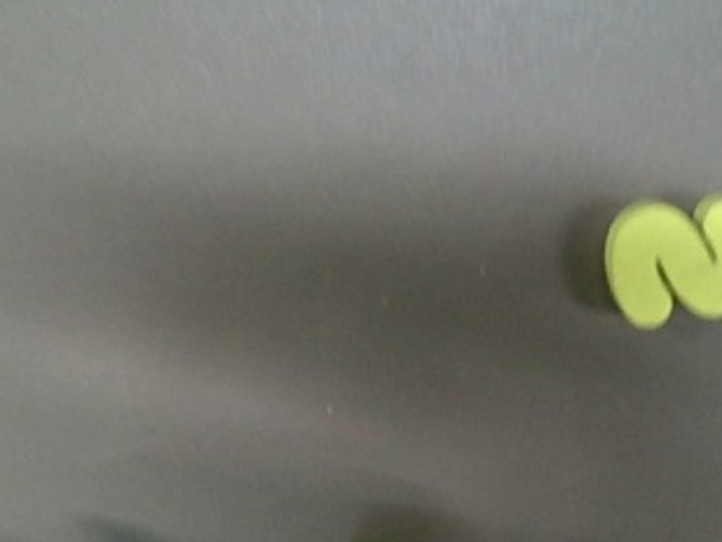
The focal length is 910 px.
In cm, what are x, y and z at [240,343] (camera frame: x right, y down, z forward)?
(-2.2, 1.3, 16.6)

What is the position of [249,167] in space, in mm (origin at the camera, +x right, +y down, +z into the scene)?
(-20, -18, 159)

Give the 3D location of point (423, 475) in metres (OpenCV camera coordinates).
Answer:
(0.011, 0.038, 0.170)

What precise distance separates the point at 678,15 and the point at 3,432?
143mm

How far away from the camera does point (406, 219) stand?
159mm

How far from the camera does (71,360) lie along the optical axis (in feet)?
0.557

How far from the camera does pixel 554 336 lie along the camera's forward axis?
162 millimetres

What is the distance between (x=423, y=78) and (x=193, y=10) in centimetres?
4.1

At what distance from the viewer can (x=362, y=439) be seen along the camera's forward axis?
0.169 m

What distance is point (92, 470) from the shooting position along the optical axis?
17.5 cm

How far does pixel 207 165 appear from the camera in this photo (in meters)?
0.159

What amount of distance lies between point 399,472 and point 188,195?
6.4 cm

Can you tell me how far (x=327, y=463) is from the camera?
0.171m

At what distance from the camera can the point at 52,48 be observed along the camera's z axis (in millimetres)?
156

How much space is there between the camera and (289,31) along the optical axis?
0.501ft

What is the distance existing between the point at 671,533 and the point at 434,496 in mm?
44

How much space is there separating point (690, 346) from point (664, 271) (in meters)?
0.018

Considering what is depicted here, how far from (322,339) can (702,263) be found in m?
0.066
